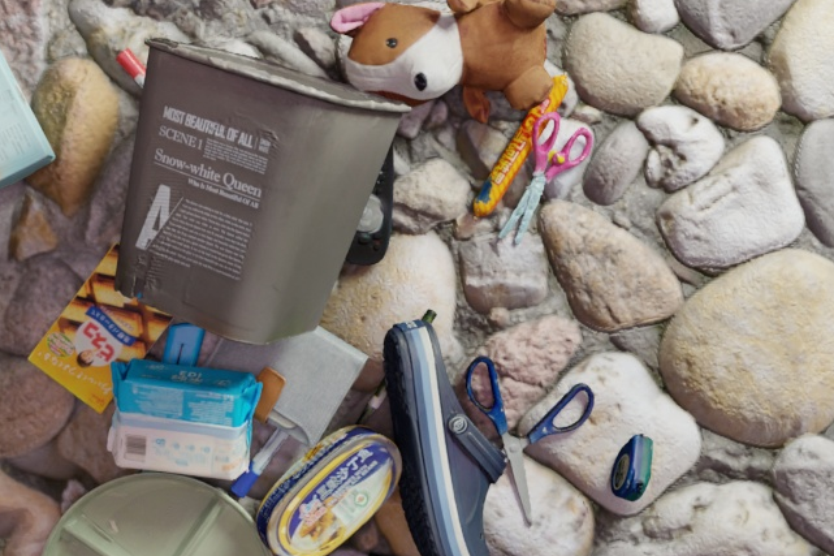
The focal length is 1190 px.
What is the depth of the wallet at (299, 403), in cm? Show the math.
Opposite edges: (216, 342), (330, 424)
Physical span across the view ≈ 13.1 cm
Apparent span = √((330 - 216)² + (424 - 342)²) = 140 px
Distance = focal length · physical span / apparent span = 1190 · 13.1 / 140 = 111.3 cm
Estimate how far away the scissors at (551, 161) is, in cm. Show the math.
Opposite edges: (558, 113), (512, 245)
Physical span across the view ≈ 13.2 cm
Apparent span = √((558 - 512)² + (245 - 113)²) = 140 px
Distance = focal length · physical span / apparent span = 1190 · 13.2 / 140 = 112.2 cm
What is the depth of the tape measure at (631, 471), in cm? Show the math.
Opposite edges: (644, 434), (622, 499)
Physical span across the view ≈ 6.4 cm
Apparent span = √((644 - 622)² + (499 - 434)²) = 69 px
Distance = focal length · physical span / apparent span = 1190 · 6.4 / 69 = 110.4 cm
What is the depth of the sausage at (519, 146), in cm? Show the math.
Opposite edges: (565, 74), (476, 217)
Physical span across the view ≈ 16.1 cm
Apparent span = √((565 - 476)² + (217 - 74)²) = 168 px
Distance = focal length · physical span / apparent span = 1190 · 16.1 / 168 = 114.0 cm
